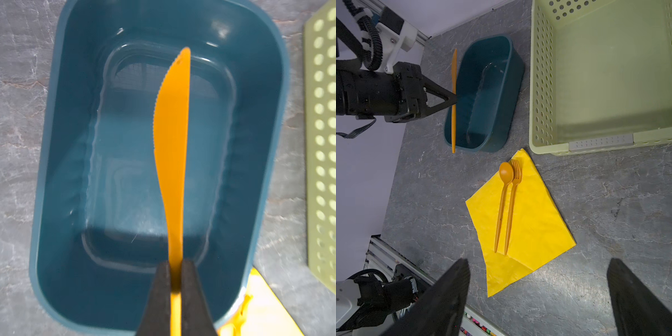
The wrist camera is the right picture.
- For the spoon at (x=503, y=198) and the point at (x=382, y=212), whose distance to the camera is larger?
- The point at (x=382, y=212).
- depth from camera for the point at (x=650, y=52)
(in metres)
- 0.258m.
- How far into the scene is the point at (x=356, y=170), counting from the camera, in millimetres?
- 722mm.
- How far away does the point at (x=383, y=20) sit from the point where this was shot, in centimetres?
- 29.6cm.
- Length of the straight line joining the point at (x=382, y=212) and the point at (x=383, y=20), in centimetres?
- 66.5cm.
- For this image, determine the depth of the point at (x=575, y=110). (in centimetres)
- 32.8cm.
